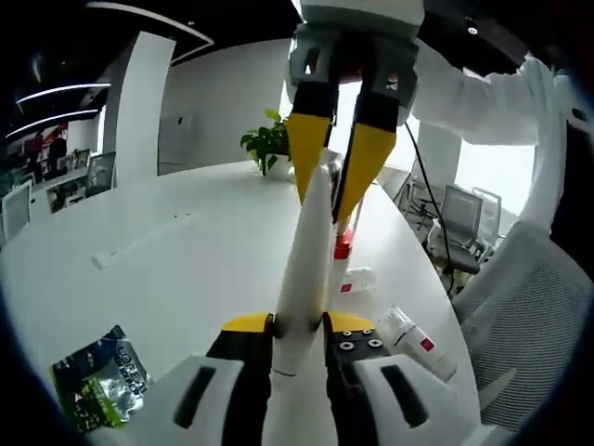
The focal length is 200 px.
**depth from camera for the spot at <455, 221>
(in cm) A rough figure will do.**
Around 141 centimetres

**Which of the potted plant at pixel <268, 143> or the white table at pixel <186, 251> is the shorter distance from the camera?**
The white table

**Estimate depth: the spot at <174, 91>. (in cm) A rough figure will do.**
Around 238 centimetres

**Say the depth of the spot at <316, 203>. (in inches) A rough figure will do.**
Around 3 inches

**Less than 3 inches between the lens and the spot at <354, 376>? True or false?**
True

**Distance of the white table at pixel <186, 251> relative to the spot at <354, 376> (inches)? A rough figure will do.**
Around 13 inches

